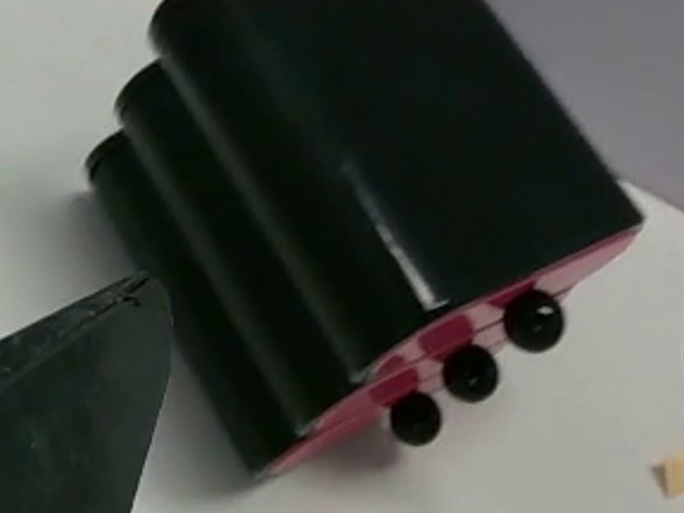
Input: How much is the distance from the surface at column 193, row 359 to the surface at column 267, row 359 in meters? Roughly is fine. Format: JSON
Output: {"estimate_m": 0.07}
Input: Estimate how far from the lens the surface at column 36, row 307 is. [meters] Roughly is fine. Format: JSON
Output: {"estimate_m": 0.50}
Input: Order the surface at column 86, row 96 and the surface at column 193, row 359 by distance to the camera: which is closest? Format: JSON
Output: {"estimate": "surface at column 193, row 359"}
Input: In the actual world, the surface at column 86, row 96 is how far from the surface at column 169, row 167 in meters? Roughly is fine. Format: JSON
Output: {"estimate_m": 0.16}
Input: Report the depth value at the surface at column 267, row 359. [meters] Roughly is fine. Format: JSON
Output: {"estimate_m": 0.44}
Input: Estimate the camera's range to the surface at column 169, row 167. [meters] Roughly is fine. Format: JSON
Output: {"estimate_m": 0.46}
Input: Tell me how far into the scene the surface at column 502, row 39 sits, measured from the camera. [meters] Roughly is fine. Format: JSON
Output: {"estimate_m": 0.49}
